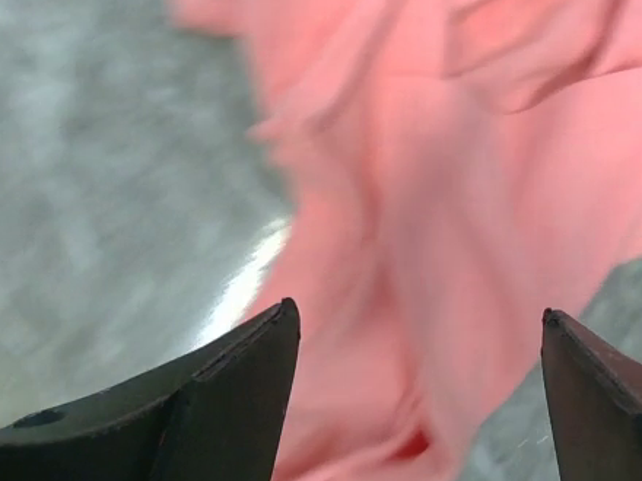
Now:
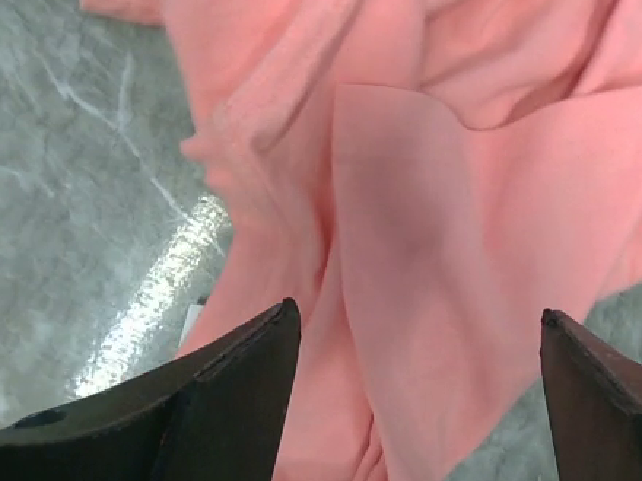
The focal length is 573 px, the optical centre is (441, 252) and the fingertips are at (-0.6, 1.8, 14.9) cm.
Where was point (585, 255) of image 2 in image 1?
[603, 220]
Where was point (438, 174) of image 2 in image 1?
[467, 149]
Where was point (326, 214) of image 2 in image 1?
[372, 188]
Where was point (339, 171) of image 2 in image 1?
[380, 151]
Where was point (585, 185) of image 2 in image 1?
[601, 157]
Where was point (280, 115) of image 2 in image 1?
[329, 104]
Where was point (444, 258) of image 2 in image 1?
[474, 228]
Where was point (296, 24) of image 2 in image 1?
[341, 28]
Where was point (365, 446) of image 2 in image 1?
[404, 392]
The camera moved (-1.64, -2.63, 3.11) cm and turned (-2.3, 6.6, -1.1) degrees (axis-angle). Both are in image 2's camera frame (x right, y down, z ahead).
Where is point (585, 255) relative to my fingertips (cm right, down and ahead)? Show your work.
Same point in image 1: (603, 220)
Lens distortion: small
With the camera's turn undone = (603, 220) rotated by (2.3, -6.6, 1.1) degrees = (535, 200)
Parallax in y = 200 - 255 = -55 px
Pixels from centre = 200 - 252 = -52 px
Depth = (focal length * move down - pixels from centre * move ahead) / parallax = (573 * (-2.63) - (-52) * 3.11) / (-55) = (-1506.99 - (-161.72)) / (-55) = -1345.27 / (-55) = 24.5 cm
Right of the camera = (x - centre x) * depth / focal length = (585 - 441) * 24.5 / 573 = 6.2 cm
Down from the camera = (y - centre y) * depth / focal length = (255 - 252) * 24.5 / 573 = 0.1 cm
Offset = (right, down, depth) - fingertips = (6.2, 0.1, 24.5) - (-0.6, 1.8, 14.9) = (6.8, -1.7, 9.6) cm
Would closing now pinch that exact spot? no
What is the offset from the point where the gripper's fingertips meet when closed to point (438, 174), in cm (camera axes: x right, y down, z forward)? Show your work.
Same point in image 1: (467, 149)
Lens distortion: small
With the camera's turn undone = (467, 149) rotated by (2.3, -6.6, 1.1) degrees = (403, 125)
Parallax in y = 125 - 174 = -49 px
Pixels from centre = 125 - 252 = -127 px
Depth = (focal length * move down - pixels from centre * move ahead) / parallax = (573 * (-2.63) - (-127) * 3.11) / (-49) = (-1506.99 - (-394.97)) / (-49) = -1112.02 / (-49) = 22.7 cm
Right of the camera = (x - centre x) * depth / focal length = (438 - 441) * 22.7 / 573 = -0.1 cm
Down from the camera = (y - centre y) * depth / focal length = (174 - 252) * 22.7 / 573 = -3.1 cm
Offset = (right, down, depth) - fingertips = (-0.1, -3.1, 22.7) - (-0.6, 1.8, 14.9) = (0.5, -4.9, 7.8) cm
Would closing now pinch that exact spot? no
